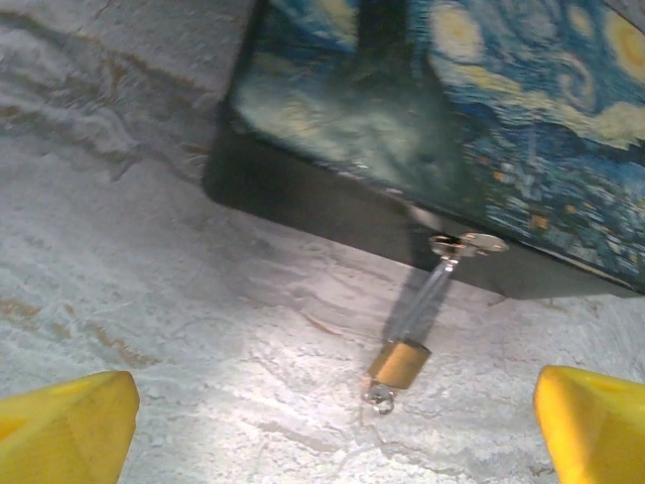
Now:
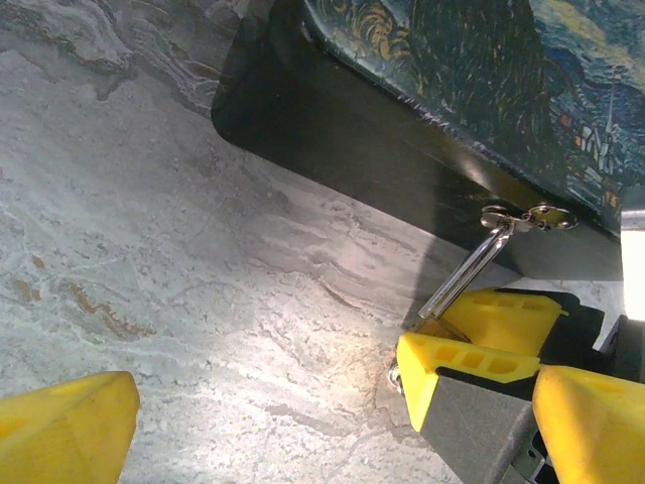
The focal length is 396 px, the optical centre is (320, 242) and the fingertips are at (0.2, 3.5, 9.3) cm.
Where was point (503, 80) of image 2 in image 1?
[415, 136]
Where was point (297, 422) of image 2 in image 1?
[288, 439]
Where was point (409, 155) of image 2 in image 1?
[349, 202]
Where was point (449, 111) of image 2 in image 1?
[364, 167]
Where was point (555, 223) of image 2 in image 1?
[489, 246]
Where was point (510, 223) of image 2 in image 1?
[455, 250]
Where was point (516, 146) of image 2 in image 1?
[431, 187]
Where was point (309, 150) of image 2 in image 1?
[276, 204]
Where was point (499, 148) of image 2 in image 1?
[414, 191]
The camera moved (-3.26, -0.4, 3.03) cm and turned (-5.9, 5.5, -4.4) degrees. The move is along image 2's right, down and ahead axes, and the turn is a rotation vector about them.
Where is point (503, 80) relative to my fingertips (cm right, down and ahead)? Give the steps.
Same point in image 1: (415, 136)
Lens distortion: small
Corrected for the turn = (415, 136) rotated by (5.9, -5.5, 4.4) degrees = (387, 100)
Disparity in x = 387 - 503 = -116 px
Pixels from centre = 387 - 320 = 67 px
Depth = (focal length · move right - pixels from centre · move ahead) / disparity = (396 · (-3.26) - 67 · 3.03) / (-116) = (-1290.96 - 203.01) / (-116) = -1493.97 / (-116) = 12.9 cm
Right of the camera = (x - centre x) · depth / focal length = (503 - 320) · 12.9 / 396 = 6.0 cm
Down from the camera = (y - centre y) · depth / focal length = (80 - 242) · 12.9 / 396 = -5.3 cm
Offset = (right, down, depth) - fingertips = (6.0, -5.3, 12.9) - (0.2, 3.5, 9.3) = (5.8, -8.8, 3.6) cm
Between the fingers? no
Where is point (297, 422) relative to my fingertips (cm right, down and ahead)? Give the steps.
Same point in image 1: (288, 439)
Lens distortion: small
Corrected for the turn = (288, 439) rotated by (5.9, -5.5, 4.4) degrees = (238, 388)
Disparity in x = 238 - 297 = -59 px
Pixels from centre = 238 - 320 = -82 px
Depth = (focal length · move right - pixels from centre · move ahead) / disparity = (396 · (-3.26) - (-82) · 3.03) / (-59) = (-1290.96 - (-248.46)) / (-59) = -1042.5 / (-59) = 17.7 cm
Right of the camera = (x - centre x) · depth / focal length = (297 - 320) · 17.7 / 396 = -1.0 cm
Down from the camera = (y - centre y) · depth / focal length = (422 - 242) · 17.7 / 396 = 8.0 cm
Offset = (right, down, depth) - fingertips = (-1.0, 8.0, 17.7) - (0.2, 3.5, 9.3) = (-1.2, 4.5, 8.4) cm
Between the fingers? no
